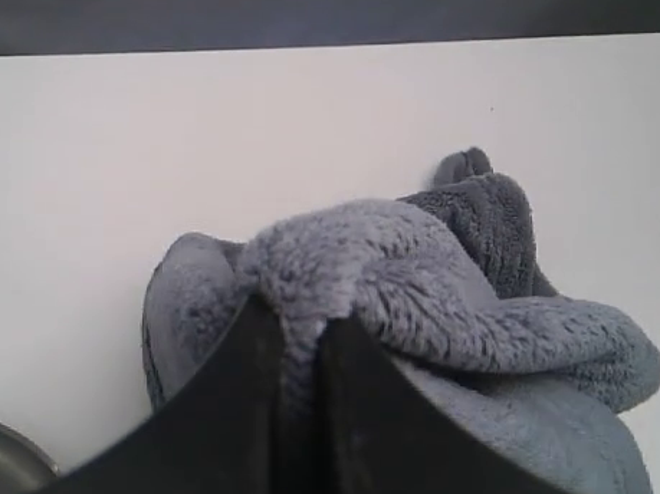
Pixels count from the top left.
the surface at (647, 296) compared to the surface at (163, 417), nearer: the surface at (163, 417)
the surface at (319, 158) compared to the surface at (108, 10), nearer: the surface at (319, 158)
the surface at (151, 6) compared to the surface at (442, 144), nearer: the surface at (442, 144)
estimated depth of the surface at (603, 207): 18.7 in
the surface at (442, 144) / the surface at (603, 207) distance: 4.5 in
